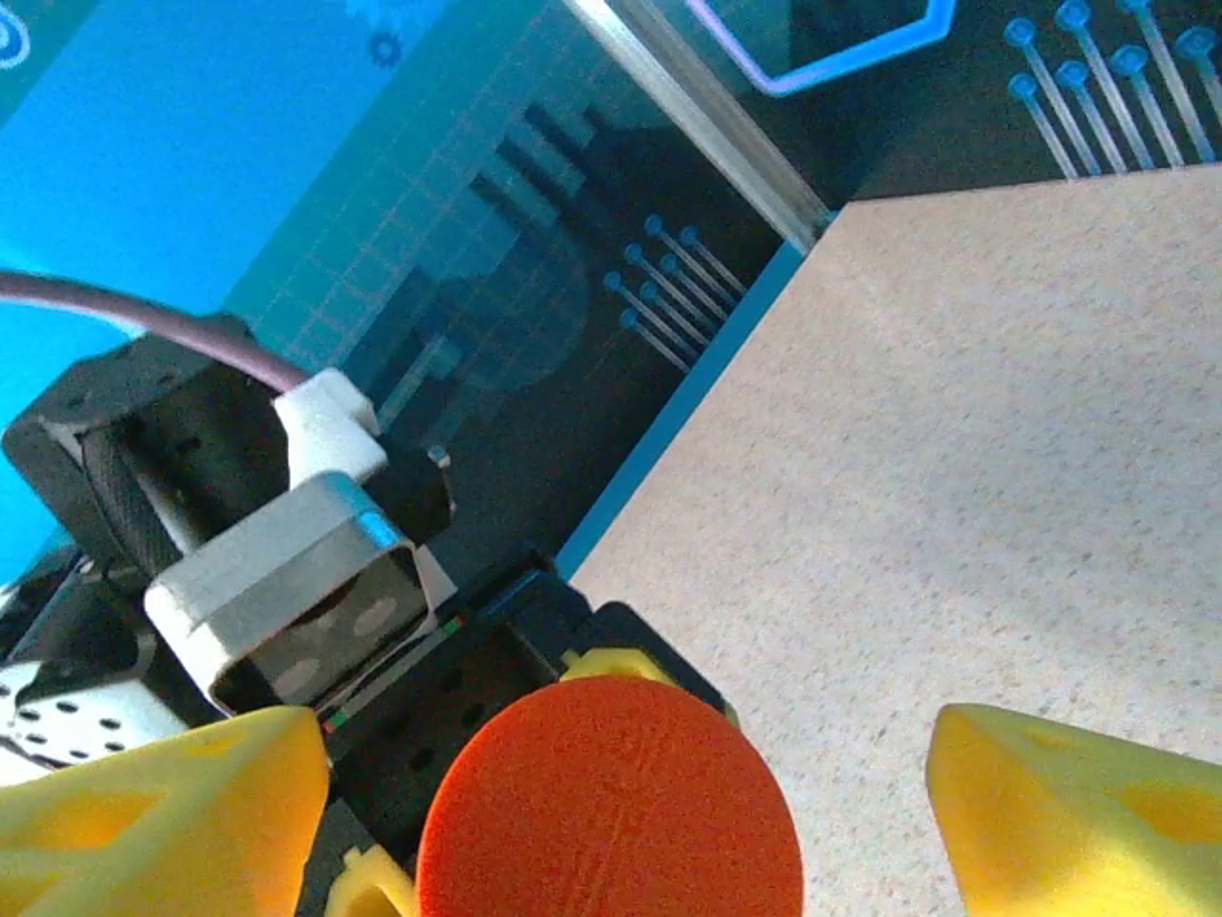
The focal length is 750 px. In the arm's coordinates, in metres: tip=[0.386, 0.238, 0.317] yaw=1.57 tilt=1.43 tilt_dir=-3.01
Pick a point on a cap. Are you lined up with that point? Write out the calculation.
Cap: pixel (608, 812)
Going straight down, the gripper lands at: (664, 767)
Error right in the image ≈ -0.007 m
Error up in the image ≈ -0.005 m
Image right, in the arm's axes = (cos(yaw), sin(yaw)) = (cos(1.57), sin(1.57)) = (0.001, 1.000)
Image up, in the arm's axes = (-sin(yaw), cos(yaw)) = (-1.000, 0.001)
Move = error right · image right + error up · image up = -0.007 · (0.001, 1.000) + (-0.005) · (-1.000, 0.001) = (0.005, -0.007) m
Goal = tip + move = (0.386, 0.238) + (0.005, -0.007) = (0.391, 0.231) m
Length of the move = √(0.005² + (-0.007)²) = 0.009 m
Lined up (within 0.02 m)? 0.009 < 0.02, so yes
